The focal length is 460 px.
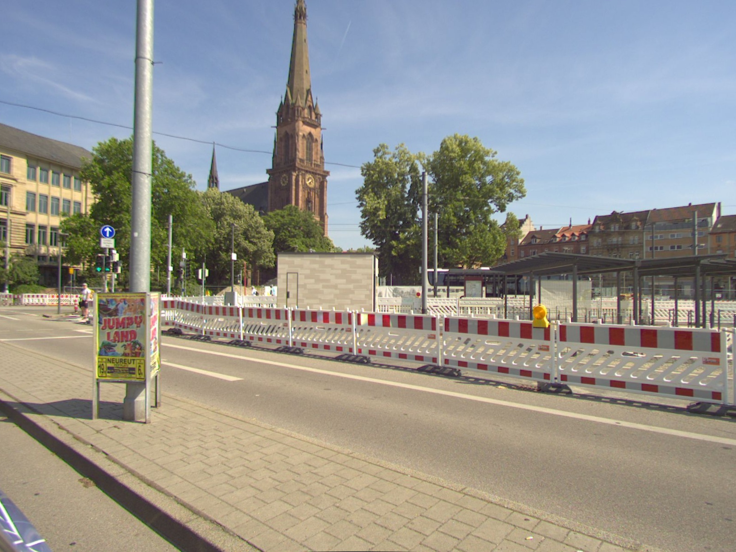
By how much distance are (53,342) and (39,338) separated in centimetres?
199

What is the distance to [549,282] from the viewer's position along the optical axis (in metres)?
21.5

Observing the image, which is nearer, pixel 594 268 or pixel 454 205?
pixel 594 268

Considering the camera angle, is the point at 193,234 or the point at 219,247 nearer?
the point at 193,234

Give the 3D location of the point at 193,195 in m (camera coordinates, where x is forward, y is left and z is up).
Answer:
(58.90, 22.52, 10.15)

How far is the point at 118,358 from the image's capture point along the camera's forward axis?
978 cm

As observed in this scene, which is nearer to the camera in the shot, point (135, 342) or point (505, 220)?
point (135, 342)

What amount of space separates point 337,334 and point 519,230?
156ft

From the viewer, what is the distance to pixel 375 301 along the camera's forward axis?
60.9 feet

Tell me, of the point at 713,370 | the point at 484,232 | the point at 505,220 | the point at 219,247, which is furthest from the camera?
the point at 219,247

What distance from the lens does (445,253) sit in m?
53.8

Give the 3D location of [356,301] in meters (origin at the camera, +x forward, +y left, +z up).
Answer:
(17.22, 0.42, -0.91)

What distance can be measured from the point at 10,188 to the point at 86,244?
16.8 meters

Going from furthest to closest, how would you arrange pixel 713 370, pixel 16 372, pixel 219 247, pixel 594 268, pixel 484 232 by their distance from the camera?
1. pixel 219 247
2. pixel 484 232
3. pixel 594 268
4. pixel 713 370
5. pixel 16 372

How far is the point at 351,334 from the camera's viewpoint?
17.1 m

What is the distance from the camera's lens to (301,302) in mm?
17438

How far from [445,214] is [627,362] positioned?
1679 inches

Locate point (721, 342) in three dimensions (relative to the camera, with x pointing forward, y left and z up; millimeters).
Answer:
(5973, -4548, -838)

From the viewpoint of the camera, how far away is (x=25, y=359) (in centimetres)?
848

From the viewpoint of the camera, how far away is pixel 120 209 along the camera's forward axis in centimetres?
5942

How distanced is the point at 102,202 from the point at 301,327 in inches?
2133

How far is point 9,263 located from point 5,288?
8.80ft

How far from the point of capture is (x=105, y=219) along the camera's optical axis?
56.6m
